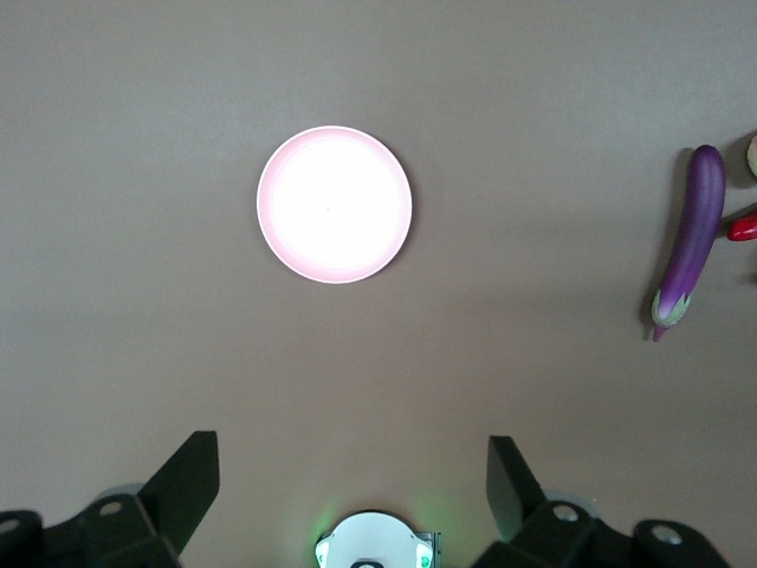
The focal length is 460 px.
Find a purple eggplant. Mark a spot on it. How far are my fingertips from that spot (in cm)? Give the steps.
Where the fingertips would meet: at (353, 462), depth ≈ 16.4 cm
Purple eggplant: at (705, 180), depth ≈ 53.6 cm
Ahead = object depth - fingertip depth = 53.6 - 16.4 = 37.2 cm
Right of the fingertips ≈ 39.2 cm
Down from the fingertips ≈ -19.1 cm
Total distance = √(ahead² + right² + down²) = √(37.2² + 39.2² + (-19.1)²) = 57.3 cm
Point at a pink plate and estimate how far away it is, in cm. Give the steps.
Pixel: (335, 201)
Edges: (264, 169), (404, 239)
Apparent size = √((404 - 264)² + (239 - 169)²) = 157 px
True size ≈ 19.6 cm
Distance = focal length × true size / apparent size = 460 × 19.6 / 157 = 57.4 cm
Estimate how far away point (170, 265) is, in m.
0.638
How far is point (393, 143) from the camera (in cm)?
58.1
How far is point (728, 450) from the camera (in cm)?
66.6
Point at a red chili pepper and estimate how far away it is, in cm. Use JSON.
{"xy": [739, 227], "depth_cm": 54.5}
